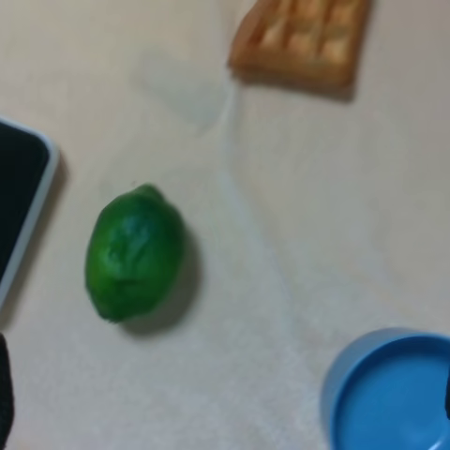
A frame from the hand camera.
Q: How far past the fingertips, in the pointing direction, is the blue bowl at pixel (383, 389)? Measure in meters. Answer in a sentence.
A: The approach-axis offset between the TCP and the blue bowl at pixel (383, 389) is 0.224 meters.
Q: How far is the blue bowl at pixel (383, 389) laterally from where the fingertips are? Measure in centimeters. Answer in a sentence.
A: In the left-right direction, the blue bowl at pixel (383, 389) is displaced from the claw by 12.4 centimeters right.
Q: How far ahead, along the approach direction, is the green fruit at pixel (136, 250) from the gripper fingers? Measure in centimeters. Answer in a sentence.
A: The forward distance from the fingertips along the gripper's pointing direction to the green fruit at pixel (136, 250) is 20.9 centimeters.
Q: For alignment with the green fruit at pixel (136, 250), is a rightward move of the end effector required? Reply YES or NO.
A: NO.
